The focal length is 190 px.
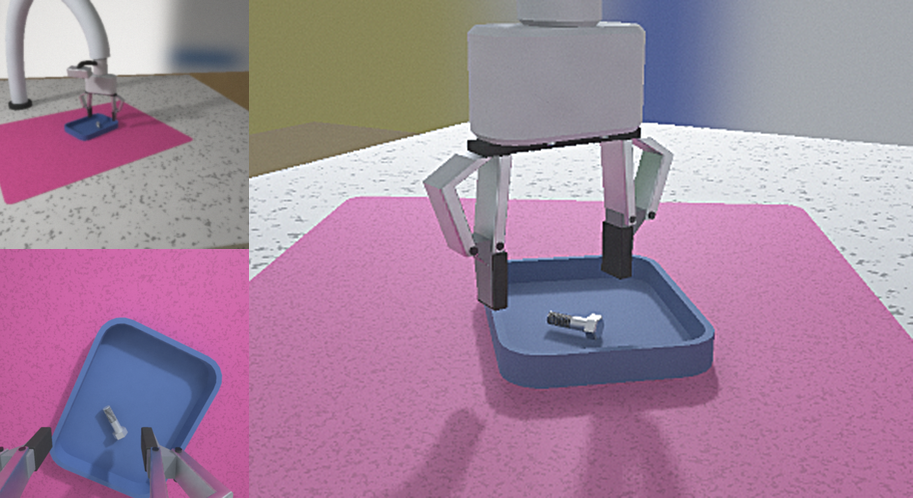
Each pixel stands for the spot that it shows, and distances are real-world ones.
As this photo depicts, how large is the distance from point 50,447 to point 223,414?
16.8cm

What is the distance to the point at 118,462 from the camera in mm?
204

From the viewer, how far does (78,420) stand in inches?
7.71

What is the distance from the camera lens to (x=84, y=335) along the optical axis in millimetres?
184

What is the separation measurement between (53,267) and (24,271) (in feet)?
0.09

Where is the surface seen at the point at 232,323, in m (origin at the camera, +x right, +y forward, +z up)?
(0.101, 0.184, 0.047)

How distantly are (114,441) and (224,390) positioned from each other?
0.12 metres

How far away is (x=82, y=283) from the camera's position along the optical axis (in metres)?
0.18

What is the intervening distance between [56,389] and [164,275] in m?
0.15

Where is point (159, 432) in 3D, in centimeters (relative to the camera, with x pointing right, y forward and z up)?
(3.5, 19.9, -6.0)

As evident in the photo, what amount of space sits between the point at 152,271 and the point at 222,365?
0.11 m

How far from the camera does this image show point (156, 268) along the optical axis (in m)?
0.17

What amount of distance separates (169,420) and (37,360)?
0.473 feet

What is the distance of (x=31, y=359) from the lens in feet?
0.62

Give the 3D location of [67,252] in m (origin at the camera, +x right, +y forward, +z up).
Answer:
(-0.051, 0.171, 0.107)

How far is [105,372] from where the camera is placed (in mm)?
187

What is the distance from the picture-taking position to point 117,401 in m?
0.19

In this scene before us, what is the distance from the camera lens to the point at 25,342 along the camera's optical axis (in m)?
0.18
